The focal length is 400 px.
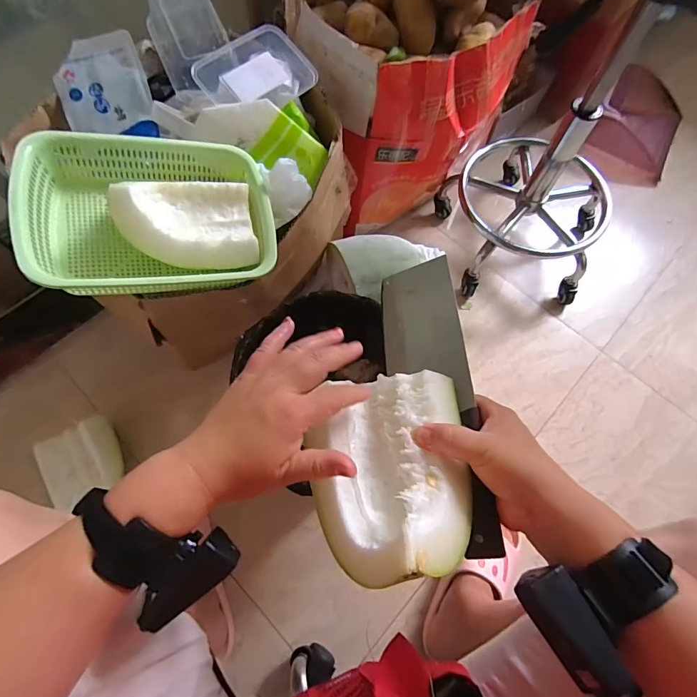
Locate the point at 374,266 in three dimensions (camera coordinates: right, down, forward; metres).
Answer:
(0.043, -0.138, 0.669)

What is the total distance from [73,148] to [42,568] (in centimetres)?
50.9

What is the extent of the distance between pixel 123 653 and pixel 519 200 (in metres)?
0.92

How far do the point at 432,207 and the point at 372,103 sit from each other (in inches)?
14.20

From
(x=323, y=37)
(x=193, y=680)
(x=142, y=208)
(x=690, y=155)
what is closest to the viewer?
(x=193, y=680)

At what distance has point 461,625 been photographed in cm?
55.6

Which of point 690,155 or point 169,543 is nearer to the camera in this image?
point 169,543

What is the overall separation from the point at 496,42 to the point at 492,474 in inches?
28.44

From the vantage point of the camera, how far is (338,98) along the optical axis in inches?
26.25

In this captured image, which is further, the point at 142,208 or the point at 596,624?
the point at 142,208

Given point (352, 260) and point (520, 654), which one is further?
point (352, 260)

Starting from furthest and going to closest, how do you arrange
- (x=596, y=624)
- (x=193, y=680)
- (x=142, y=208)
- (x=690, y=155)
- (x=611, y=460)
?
(x=690, y=155)
(x=611, y=460)
(x=142, y=208)
(x=193, y=680)
(x=596, y=624)

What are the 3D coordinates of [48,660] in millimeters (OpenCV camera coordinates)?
(-178, 185, 237)

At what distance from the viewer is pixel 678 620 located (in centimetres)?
23.7

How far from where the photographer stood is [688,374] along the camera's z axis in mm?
821

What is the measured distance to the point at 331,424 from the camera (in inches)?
13.85

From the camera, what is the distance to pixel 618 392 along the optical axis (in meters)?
0.81

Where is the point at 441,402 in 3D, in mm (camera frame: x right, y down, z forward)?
(83, 48, 353)

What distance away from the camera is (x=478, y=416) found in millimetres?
357

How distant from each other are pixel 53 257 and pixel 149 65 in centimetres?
39.1

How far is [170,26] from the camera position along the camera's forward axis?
60.5 centimetres

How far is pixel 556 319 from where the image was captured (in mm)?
866

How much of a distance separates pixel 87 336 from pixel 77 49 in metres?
0.48
